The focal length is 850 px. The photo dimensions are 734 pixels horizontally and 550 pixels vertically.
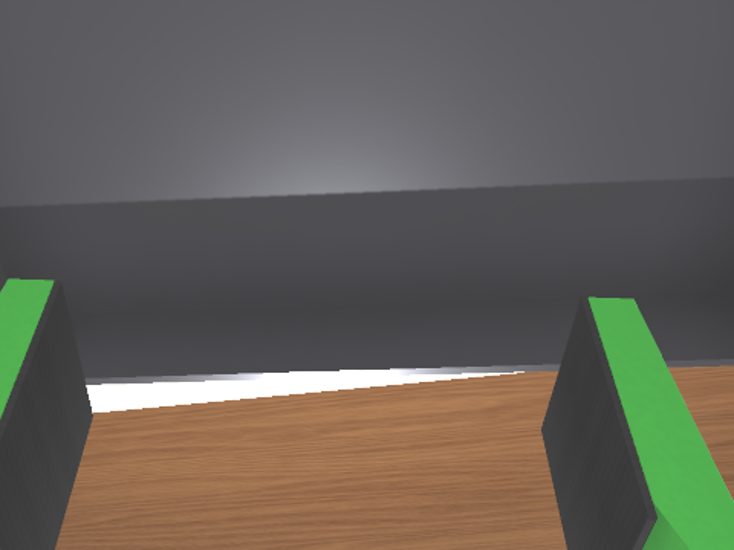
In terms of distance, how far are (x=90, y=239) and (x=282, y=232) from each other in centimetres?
7.5

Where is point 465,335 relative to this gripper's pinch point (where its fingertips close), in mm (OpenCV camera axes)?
(44, 14, 243)

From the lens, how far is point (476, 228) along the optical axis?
32.9 centimetres

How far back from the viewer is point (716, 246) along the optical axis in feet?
1.11

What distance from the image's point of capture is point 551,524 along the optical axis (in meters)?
1.60

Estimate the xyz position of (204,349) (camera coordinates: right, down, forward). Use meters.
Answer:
(-0.065, 0.030, 0.337)

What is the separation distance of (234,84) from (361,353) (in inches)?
4.49

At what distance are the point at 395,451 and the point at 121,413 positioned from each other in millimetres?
464

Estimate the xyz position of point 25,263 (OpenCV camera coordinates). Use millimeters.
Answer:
(-138, -5, 336)

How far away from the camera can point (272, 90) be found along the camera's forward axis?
0.948 ft

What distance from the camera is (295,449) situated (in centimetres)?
144.9

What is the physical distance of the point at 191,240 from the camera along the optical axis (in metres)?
0.33

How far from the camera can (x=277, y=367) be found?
1.075 ft

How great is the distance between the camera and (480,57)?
28.3 cm

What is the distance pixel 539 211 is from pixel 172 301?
0.501 ft

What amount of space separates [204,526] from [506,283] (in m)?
1.38

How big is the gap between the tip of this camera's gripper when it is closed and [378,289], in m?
0.25

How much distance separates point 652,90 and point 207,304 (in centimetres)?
19.0

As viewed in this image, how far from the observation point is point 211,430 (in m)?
1.41

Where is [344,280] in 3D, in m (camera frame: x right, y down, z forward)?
(-0.009, 0.002, 0.345)
